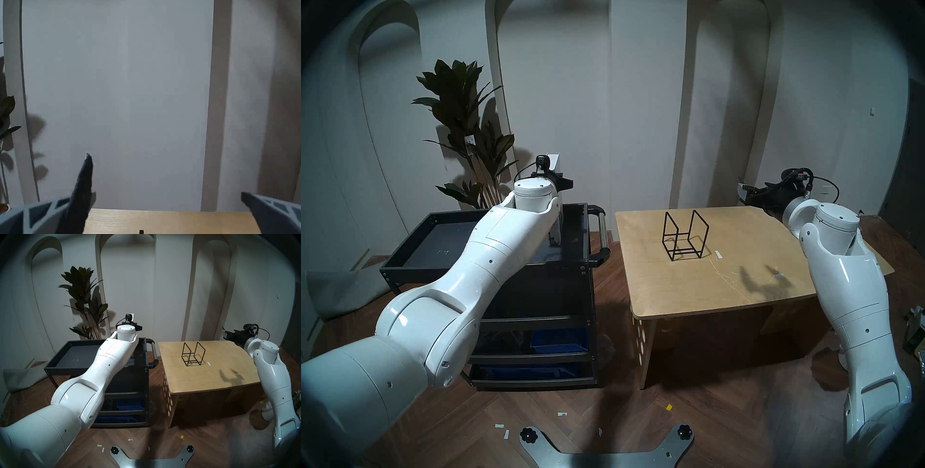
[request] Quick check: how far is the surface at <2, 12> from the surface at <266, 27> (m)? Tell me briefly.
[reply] 1.71 meters
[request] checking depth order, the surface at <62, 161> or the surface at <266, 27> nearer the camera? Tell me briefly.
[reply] Pretty sure it's the surface at <266, 27>.
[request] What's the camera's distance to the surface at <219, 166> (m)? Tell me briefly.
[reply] 1.65 meters.
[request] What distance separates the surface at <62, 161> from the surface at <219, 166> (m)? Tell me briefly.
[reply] Approximately 1.20 meters.
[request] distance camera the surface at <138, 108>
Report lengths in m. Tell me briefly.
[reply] Depth: 1.42 meters.
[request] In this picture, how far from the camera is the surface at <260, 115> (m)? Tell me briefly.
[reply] Around 1.56 meters.
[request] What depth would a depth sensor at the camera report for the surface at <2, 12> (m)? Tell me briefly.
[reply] Maybe 1.36 meters.
